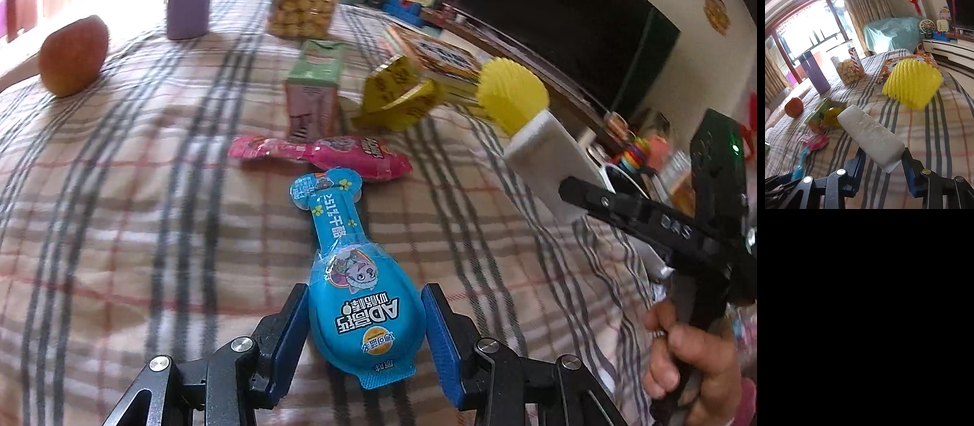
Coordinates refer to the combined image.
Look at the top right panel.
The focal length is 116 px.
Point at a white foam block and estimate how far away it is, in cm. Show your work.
Location: (872, 136)
Edge pixels: (860, 147), (882, 126)
Apparent span = √((882 − 860)² + (147 − 126)²) = 30 px
Real span ≈ 2.8 cm
Depth = focal length × real span ÷ apparent span = 116 × 2.8 ÷ 30 = 10.8 cm
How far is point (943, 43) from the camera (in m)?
1.067
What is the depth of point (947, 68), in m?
1.186
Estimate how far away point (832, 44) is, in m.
2.855
